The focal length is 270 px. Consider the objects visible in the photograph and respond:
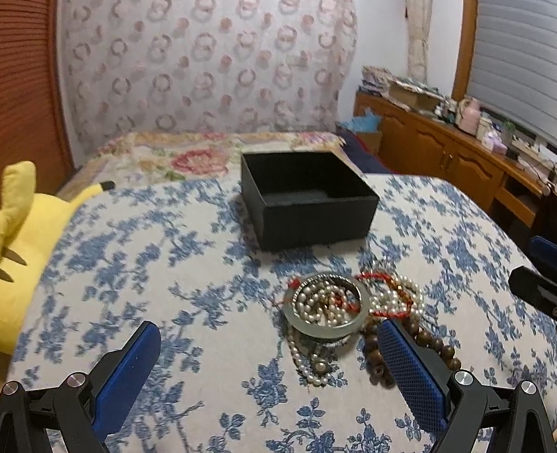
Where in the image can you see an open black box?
(308, 199)

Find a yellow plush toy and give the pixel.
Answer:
(15, 254)

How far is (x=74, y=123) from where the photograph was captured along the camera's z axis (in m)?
1.598

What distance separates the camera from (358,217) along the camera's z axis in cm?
27.9

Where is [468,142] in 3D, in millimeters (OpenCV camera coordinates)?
(1048, -480, 1179)

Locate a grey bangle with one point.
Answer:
(325,305)

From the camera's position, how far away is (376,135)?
186.4 centimetres

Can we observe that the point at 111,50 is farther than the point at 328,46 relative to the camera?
No

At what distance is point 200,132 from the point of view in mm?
2023

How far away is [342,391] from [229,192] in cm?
28.2

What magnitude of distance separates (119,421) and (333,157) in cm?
36.2

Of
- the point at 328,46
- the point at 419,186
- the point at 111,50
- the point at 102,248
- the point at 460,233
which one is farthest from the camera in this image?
the point at 328,46

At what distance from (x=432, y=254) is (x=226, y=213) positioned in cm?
25.9

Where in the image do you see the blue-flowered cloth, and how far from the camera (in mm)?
[165, 281], 232 mm

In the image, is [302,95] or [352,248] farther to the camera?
[302,95]

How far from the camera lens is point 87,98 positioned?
5.038 feet

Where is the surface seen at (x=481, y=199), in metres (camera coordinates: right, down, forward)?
(1.077, -0.163, 1.142)

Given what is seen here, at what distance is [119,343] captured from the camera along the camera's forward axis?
0.570ft

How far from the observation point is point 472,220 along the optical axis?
37.7 centimetres

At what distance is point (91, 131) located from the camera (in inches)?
67.06

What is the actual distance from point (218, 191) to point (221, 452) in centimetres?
31.2
